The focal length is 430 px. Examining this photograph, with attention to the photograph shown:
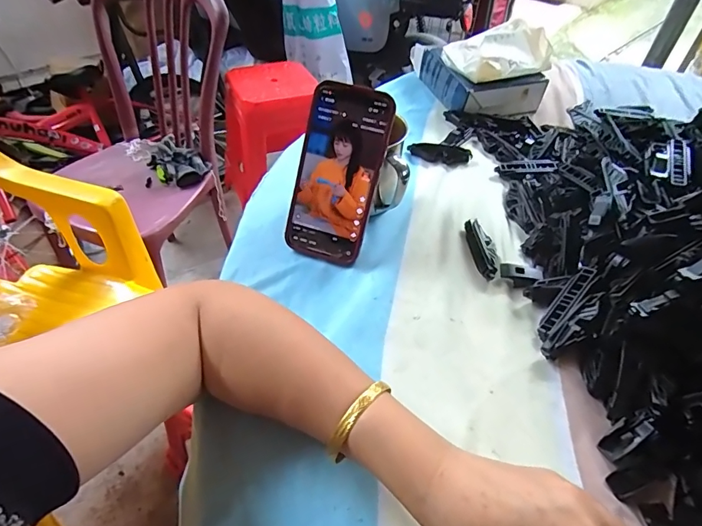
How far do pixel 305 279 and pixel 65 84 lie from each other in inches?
74.26

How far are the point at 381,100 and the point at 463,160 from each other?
0.213 meters

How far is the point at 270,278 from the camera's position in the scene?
0.412m

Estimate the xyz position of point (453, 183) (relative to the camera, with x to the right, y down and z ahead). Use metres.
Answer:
(0.127, -0.099, 0.534)

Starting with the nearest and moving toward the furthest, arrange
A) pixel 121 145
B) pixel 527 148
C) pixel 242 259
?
1. pixel 242 259
2. pixel 527 148
3. pixel 121 145

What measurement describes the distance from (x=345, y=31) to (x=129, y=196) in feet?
5.401

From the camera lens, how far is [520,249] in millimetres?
453

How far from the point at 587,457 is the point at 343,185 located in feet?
0.966

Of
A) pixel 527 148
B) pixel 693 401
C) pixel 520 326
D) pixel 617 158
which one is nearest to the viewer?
pixel 693 401

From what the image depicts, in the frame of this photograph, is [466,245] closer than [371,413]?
No

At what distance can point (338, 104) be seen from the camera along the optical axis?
39.7 cm

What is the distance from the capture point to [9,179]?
888mm

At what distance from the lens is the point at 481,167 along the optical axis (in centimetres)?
55.5

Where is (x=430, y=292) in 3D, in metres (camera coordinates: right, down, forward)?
(0.075, 0.027, 0.406)

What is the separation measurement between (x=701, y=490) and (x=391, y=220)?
0.334 m

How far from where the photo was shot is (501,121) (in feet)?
2.028

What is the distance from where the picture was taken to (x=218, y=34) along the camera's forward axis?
102.6 centimetres

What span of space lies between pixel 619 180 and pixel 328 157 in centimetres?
29.4

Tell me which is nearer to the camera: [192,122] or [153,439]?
[153,439]

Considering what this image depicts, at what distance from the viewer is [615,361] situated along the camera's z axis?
342mm

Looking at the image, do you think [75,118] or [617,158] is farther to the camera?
[75,118]

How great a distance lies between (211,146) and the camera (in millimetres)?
1205

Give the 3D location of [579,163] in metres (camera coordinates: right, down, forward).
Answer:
(0.264, -0.116, 0.500)
